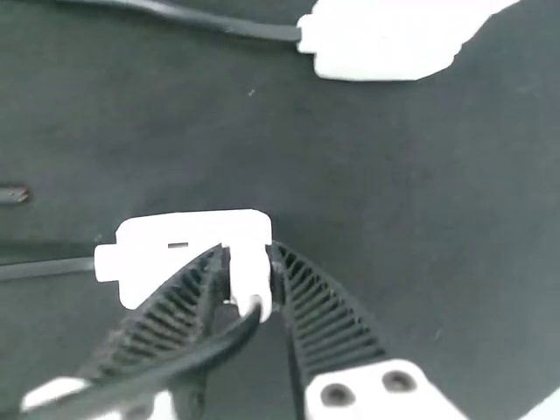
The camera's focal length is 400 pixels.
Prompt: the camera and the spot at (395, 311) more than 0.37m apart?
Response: No.

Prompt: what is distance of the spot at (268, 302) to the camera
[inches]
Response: 4.6in.

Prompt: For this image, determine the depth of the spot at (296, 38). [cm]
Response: 14.4cm.

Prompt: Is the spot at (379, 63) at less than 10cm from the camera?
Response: No.

